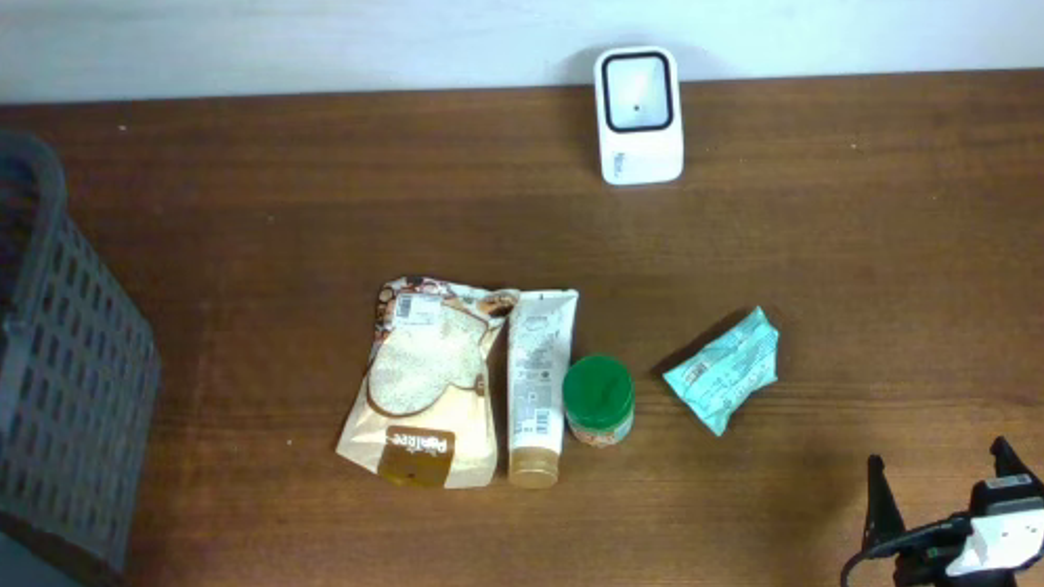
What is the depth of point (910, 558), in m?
0.699
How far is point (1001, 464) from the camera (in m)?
0.765
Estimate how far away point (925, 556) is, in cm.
69.4
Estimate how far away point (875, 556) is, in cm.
72.8
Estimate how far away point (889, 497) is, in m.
0.727
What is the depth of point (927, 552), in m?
0.696
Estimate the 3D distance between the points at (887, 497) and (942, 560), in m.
0.061
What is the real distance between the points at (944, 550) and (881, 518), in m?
0.049
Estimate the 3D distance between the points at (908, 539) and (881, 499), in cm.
3.9
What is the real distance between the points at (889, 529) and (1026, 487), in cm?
11.3
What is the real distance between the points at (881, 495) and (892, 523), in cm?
2.7
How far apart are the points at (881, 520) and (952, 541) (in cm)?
5.2
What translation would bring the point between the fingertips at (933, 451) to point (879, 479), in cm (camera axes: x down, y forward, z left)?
1.9, -2.6, 5.0
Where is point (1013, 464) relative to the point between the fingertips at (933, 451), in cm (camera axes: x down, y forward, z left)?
0.8, -2.6, -5.4
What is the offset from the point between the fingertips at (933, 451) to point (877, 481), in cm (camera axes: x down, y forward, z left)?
2.1, -2.6, 5.2
